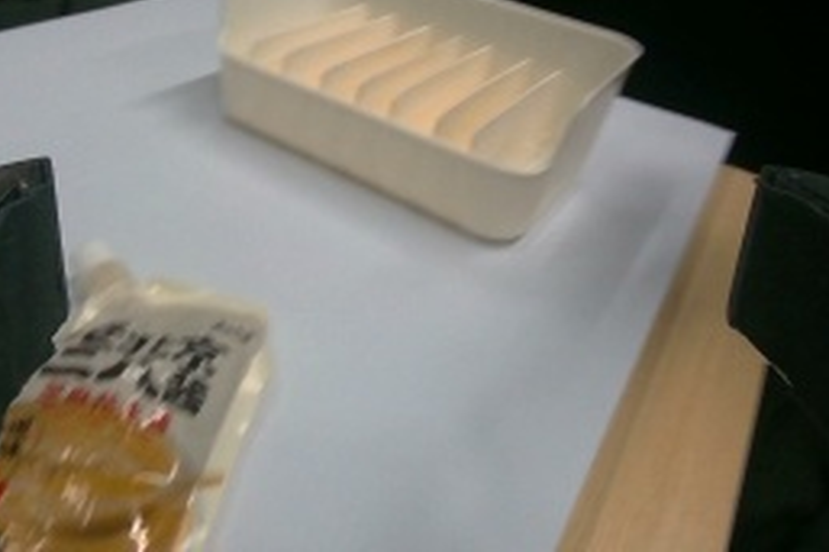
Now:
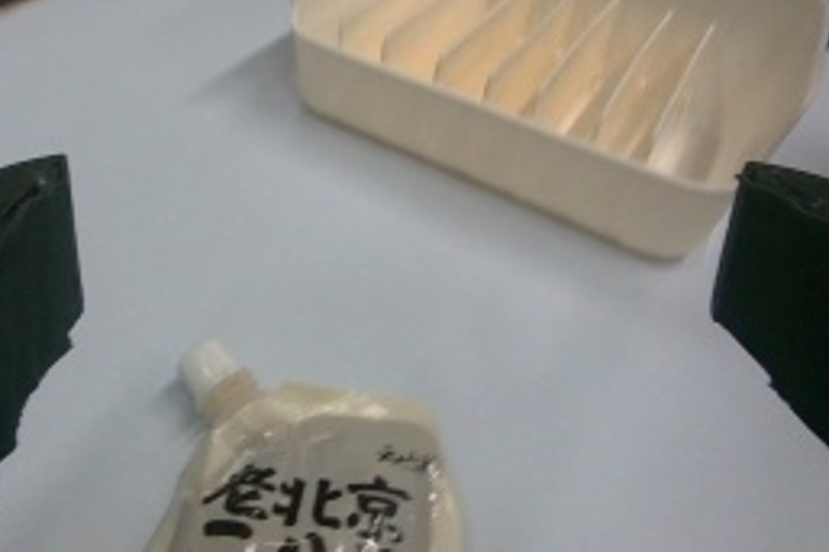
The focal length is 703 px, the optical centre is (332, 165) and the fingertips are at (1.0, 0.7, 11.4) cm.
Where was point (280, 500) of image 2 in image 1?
[125, 343]
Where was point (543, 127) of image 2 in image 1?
[398, 124]
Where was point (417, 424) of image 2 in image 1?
[251, 313]
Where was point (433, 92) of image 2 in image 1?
[317, 95]
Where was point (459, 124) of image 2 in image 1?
[337, 124]
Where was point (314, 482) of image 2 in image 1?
[157, 336]
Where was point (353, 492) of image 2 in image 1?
[184, 340]
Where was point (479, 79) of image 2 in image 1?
[355, 86]
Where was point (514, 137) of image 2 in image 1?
[377, 133]
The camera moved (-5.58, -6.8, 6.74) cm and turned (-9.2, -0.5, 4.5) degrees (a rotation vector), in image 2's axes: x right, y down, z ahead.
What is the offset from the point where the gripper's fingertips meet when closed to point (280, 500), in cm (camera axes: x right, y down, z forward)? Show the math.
In image 1: (125, 343)
Lens distortion: small
Corrected for the turn = (125, 343) rotated by (9.2, 0.5, -4.5) degrees = (147, 241)
Shift in y = 241 − 500 = -259 px
Pixels from centre = 241 − 165 = 76 px
Depth = (focal length × move down − pixels from centre × move ahead) / shift = (703 × (-6.8) − 76 × 6.74) / (-259) = (-4780.4 − 512.24) / (-259) = -5292.64 / (-259) = 20.4 cm
Right of the camera = (x − centre x) × depth / focal length = (280 − 332) × 20.4 / 703 = -1.5 cm
Down from the camera = (y − centre y) × depth / focal length = (500 − 165) × 20.4 / 703 = 9.7 cm
From the fingertips = (right, down, depth) − fingertips = (-1.5, 9.7, 20.4) − (1.0, 0.7, 11.4) = (-2.5, 9.0, 9.0) cm
Between the fingers? no
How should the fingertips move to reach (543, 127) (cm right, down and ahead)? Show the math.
In image 1: (398, 124)
Lens distortion: small
Corrected for the turn = (398, 124) rotated by (9.2, 0.5, -4.5) degrees = (398, 3)
Shift in x = 398 − 543 = -145 px
Pixels from centre = 398 − 332 = 66 px
Depth = (focal length × move right − pixels from centre × move ahead) / shift = (703 × (-5.58) − 66 × 6.74) / (-145) = (-3922.74 − 444.84) / (-145) = -4367.58 / (-145) = 30.1 cm
Right of the camera = (x − centre x) × depth / focal length = (543 − 332) × 30.1 / 703 = 9.0 cm
Down from the camera = (y − centre y) × depth / focal length = (127 − 165) × 30.1 / 703 = -1.6 cm
From the fingertips = (right, down, depth) − fingertips = (9.0, -1.6, 30.1) − (1.0, 0.7, 11.4) = (8.0, -2.3, 18.7) cm
Between the fingers? no
